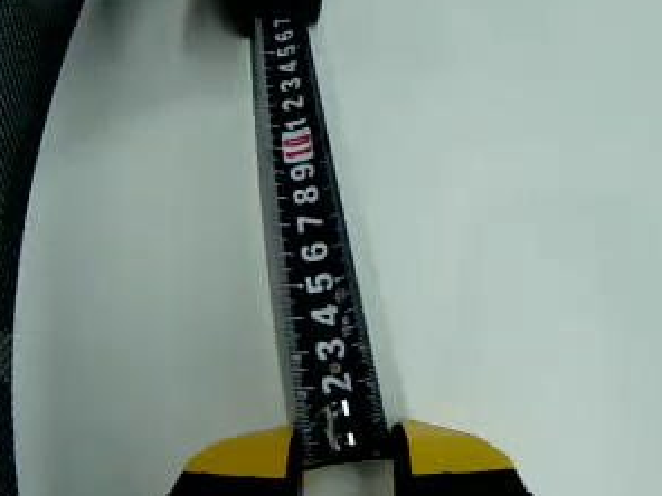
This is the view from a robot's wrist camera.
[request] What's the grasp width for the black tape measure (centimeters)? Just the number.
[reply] 2.3
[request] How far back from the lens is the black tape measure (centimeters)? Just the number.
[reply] 11.2
